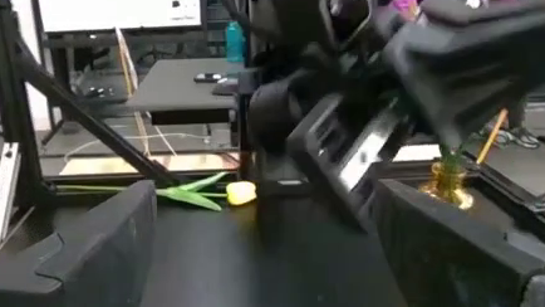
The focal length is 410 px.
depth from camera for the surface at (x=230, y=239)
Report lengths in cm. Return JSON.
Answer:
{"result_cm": 55.3}
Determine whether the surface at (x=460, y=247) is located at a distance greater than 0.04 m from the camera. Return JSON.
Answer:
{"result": true}
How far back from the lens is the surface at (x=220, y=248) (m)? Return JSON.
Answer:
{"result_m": 0.534}
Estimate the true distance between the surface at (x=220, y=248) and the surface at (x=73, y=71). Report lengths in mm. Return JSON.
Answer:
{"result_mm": 3456}
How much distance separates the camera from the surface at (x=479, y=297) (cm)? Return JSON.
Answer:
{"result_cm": 7.4}
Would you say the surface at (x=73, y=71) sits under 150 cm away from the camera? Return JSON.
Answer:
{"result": false}
